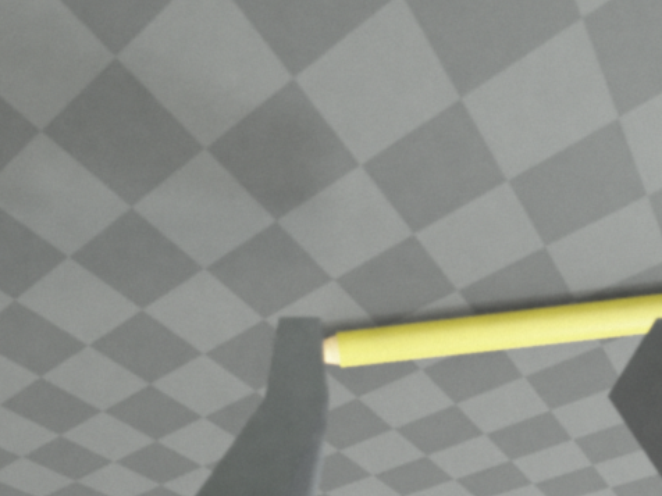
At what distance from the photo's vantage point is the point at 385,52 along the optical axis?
0.378 ft

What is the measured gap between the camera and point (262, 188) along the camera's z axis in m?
0.134

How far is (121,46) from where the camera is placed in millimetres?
109

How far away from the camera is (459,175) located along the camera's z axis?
13.7 cm

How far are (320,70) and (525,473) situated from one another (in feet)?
0.720

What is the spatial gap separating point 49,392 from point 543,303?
0.186 m

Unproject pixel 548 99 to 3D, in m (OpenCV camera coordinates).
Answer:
(0.053, -0.036, 0.126)

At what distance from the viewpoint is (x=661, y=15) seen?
11.6 cm

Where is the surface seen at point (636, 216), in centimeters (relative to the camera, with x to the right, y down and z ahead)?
(8.8, -0.9, 15.0)

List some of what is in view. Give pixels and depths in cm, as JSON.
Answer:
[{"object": "marker", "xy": [530, 327], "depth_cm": 16.3}]

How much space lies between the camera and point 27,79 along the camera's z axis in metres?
0.112

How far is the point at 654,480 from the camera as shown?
0.831 feet

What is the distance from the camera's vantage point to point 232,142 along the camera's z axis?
12.6 cm
